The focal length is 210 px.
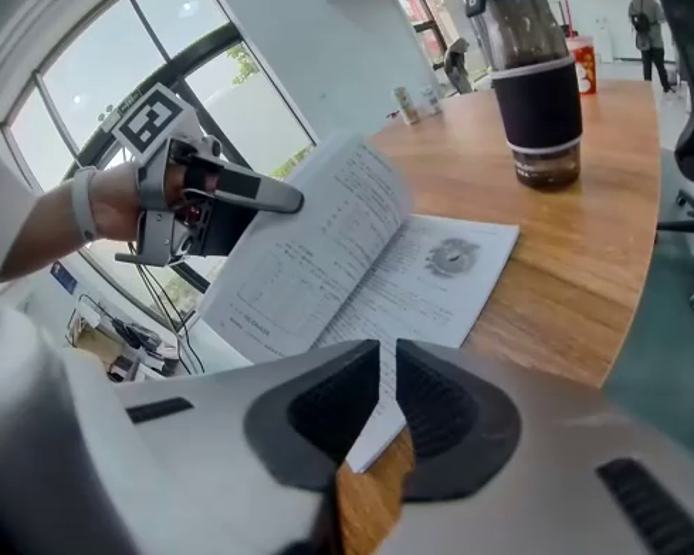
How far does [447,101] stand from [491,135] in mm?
569

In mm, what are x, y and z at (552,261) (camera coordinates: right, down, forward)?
(183, -6, 140)

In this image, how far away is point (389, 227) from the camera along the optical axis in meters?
0.24

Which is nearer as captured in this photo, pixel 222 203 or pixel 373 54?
pixel 222 203

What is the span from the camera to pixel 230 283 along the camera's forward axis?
0.21 m

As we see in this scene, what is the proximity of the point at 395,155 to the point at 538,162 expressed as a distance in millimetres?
435

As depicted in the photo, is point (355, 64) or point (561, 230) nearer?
point (561, 230)

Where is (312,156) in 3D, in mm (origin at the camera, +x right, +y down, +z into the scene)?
(-40, -126, 206)

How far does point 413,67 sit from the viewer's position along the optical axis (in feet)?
7.29

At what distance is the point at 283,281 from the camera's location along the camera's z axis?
213 millimetres

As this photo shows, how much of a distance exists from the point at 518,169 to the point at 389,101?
3.30 m

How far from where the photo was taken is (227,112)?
2124mm

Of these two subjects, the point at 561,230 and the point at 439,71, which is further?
the point at 439,71

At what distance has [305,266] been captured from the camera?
0.22 metres

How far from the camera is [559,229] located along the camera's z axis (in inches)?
5.74

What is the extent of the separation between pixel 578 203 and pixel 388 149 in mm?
573

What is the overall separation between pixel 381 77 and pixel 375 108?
499 millimetres

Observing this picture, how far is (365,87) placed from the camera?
2.23 metres

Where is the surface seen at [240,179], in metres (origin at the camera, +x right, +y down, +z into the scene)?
(-0.094, -0.080, 0.167)

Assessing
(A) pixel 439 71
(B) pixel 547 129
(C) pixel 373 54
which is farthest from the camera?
(A) pixel 439 71

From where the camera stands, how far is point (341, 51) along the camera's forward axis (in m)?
1.89

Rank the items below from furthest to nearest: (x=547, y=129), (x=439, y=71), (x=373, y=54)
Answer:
(x=439, y=71) → (x=373, y=54) → (x=547, y=129)

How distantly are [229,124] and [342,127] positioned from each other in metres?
1.50
